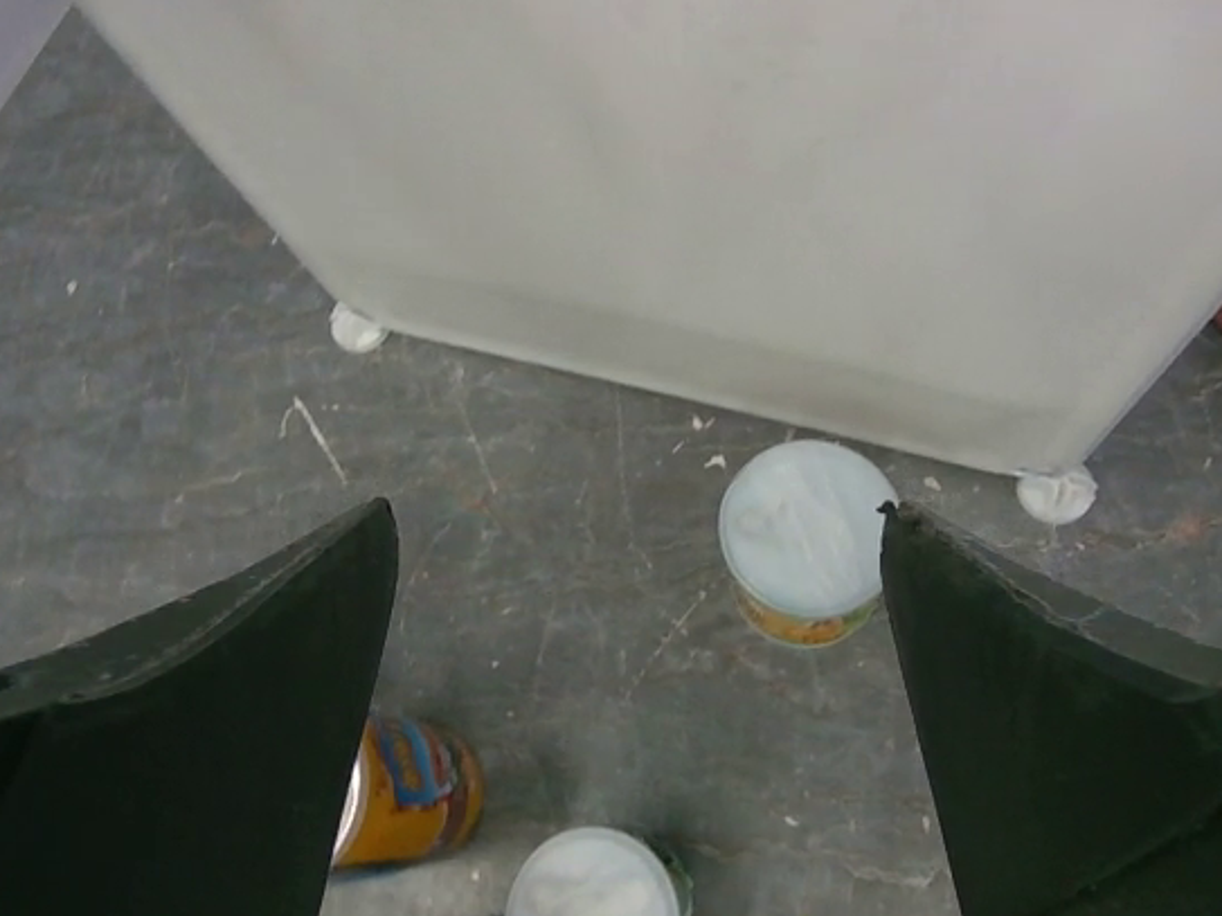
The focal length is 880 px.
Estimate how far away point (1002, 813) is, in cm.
9.9
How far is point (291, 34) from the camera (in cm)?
29.3
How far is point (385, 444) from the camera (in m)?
0.502
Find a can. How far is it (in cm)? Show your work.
Location: (417, 786)
Edge pixels: (400, 862), (431, 728)
Apparent size = √((431 − 400)² + (862 − 728)²) = 138 px
Actual size ≈ 5.8 cm
Distance from the camera = focal length × actual size / apparent size = 880 × 5.8 / 138 = 37.0 cm
